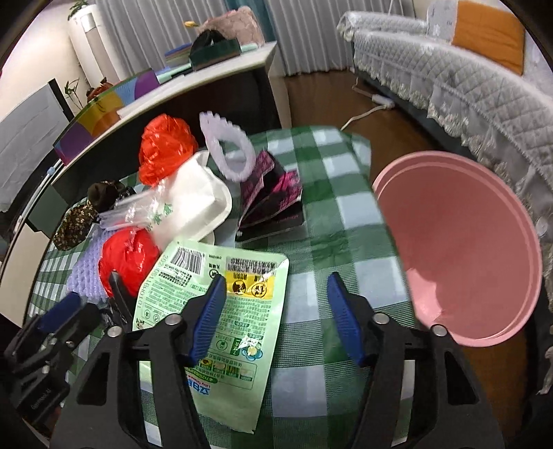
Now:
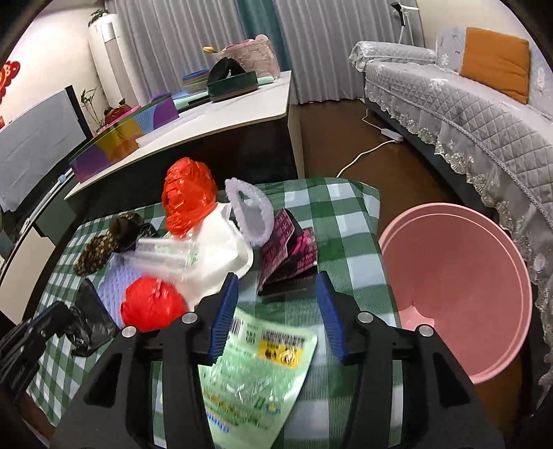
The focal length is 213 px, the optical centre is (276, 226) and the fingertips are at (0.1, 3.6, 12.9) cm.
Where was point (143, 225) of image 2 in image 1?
[123, 189]
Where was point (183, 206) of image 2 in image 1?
[157, 157]
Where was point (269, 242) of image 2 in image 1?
[248, 183]
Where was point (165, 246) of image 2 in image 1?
[140, 200]
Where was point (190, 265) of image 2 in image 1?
[165, 216]
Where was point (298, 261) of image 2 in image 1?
[281, 201]
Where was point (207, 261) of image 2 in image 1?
[182, 211]
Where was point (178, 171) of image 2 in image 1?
[154, 127]
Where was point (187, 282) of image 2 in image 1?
[162, 234]
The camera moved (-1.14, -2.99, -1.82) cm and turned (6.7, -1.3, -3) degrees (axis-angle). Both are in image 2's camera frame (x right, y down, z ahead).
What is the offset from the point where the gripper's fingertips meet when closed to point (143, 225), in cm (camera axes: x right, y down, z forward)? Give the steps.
In image 1: (123, 189)
Lens distortion: too large to triangulate
Depth by eye ≈ 24.4 cm
Right of the camera ≈ -17.7 cm
Down from the camera ≈ -0.2 cm
From the fingertips = (right, down, depth) - fingertips = (-17.7, -0.2, 24.4) - (0.1, 3.6, 12.9) = (-17.8, -3.8, 11.5) cm
Would the fingertips close on that exact spot? no
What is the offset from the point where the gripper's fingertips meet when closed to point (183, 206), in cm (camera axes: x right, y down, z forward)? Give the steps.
In image 1: (157, 157)
Lens distortion: too large to triangulate
Depth by eye ≈ 19.3 cm
Right of the camera ≈ -9.1 cm
Down from the camera ≈ -2.0 cm
From the fingertips = (right, down, depth) - fingertips = (-9.1, -2.0, 19.3) - (0.1, 3.6, 12.9) = (-9.2, -5.6, 6.4) cm
Would the fingertips close on that exact spot? no
